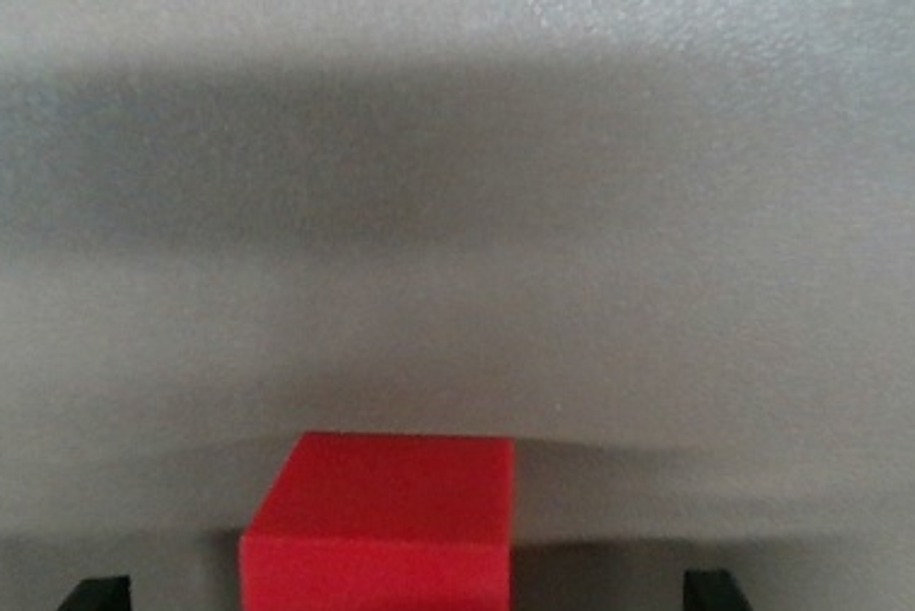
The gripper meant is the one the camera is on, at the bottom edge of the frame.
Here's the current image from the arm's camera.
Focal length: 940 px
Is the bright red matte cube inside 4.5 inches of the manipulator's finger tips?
yep

